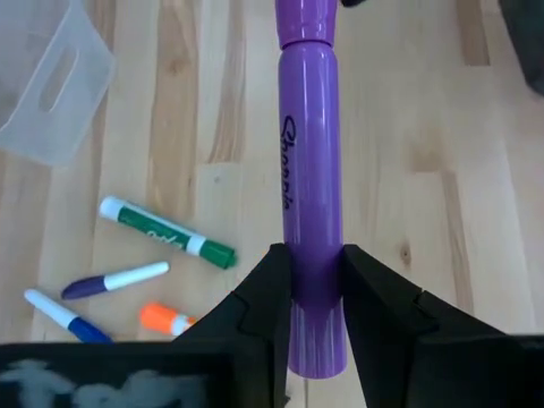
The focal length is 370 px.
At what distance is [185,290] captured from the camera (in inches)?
11.83

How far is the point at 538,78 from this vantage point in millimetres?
293

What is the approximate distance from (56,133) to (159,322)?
0.576ft

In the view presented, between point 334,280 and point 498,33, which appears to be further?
point 498,33

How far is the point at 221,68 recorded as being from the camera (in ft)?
1.129

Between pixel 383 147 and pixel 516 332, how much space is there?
0.569ft

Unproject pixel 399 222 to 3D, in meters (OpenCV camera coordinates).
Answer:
(0.103, 0.015, 0.293)

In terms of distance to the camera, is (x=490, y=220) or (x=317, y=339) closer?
(x=317, y=339)

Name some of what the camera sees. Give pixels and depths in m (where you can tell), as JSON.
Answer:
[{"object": "clear plastic cup", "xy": [10, 62]}, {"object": "purple marker", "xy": [306, 170], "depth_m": 0.098}]

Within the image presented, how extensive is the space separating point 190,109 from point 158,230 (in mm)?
115

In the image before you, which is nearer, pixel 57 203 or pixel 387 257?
pixel 387 257

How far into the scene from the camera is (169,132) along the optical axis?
1.099 ft

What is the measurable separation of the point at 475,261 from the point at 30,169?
1.283 feet

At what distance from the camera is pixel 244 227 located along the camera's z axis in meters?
0.307

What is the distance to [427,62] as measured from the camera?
32.2cm

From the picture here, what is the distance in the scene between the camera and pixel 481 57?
1.043ft

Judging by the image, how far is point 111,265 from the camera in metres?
0.312

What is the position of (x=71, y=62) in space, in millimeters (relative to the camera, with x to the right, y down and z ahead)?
(-160, -113, 298)
